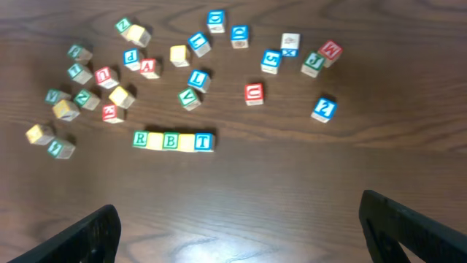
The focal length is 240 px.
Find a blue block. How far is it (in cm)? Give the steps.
Position in the image: (273, 55)
Opposite edges: (263, 56), (280, 60)
Span in pixels = √((280 - 263)² + (60 - 56)²) = 17 px
Real span ≈ 3.1 cm
Depth = focal length × real span / span in pixels = 240 × 3.1 / 17 = 43.8 cm
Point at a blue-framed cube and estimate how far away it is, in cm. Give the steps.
Position in the image: (326, 106)
Opposite edges: (319, 120), (329, 100)
Span in pixels = √((329 - 319)² + (120 - 100)²) = 22 px
Real span ≈ 3.6 cm
Depth = focal length × real span / span in pixels = 240 × 3.6 / 22 = 39.3 cm
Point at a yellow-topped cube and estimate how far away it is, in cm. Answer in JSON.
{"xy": [185, 138], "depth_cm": 42.5}
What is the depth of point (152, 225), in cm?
43.9
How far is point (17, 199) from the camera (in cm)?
50.0
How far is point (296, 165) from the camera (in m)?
0.41
